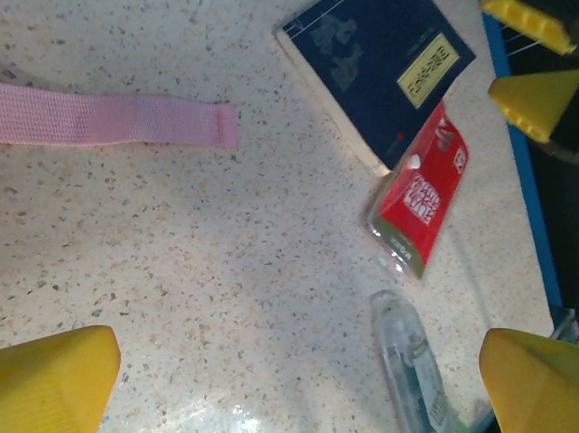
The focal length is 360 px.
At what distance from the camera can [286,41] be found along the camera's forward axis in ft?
0.804

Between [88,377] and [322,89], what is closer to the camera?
[88,377]

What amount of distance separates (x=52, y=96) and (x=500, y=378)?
0.203 metres

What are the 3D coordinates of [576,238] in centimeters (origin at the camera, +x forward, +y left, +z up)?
(47.5, -38.3, -2.9)

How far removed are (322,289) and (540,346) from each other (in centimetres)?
17.5

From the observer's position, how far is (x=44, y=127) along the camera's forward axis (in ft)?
0.538

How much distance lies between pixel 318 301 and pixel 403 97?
183mm

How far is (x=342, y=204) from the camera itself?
0.267 meters

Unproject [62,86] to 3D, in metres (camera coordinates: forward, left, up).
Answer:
(0.170, 0.107, 0.061)

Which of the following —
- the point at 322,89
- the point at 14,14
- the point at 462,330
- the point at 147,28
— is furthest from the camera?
the point at 462,330

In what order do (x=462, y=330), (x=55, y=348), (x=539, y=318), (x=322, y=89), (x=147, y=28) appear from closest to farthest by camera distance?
(x=55, y=348) → (x=147, y=28) → (x=322, y=89) → (x=462, y=330) → (x=539, y=318)

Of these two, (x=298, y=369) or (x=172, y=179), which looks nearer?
(x=172, y=179)

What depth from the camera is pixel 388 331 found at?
0.864 feet

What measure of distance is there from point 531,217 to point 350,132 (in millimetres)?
346

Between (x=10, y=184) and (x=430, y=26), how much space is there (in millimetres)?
351

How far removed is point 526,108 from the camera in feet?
0.899

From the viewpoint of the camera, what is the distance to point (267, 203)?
0.754 feet

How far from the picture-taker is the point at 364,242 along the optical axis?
276 millimetres

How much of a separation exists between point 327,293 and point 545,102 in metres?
0.218

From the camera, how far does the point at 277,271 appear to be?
0.749 feet

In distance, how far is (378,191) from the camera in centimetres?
29.1

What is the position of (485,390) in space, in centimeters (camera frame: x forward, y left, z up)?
(35.1, -19.2, -17.1)

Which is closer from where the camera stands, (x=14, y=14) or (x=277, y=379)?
(x=14, y=14)
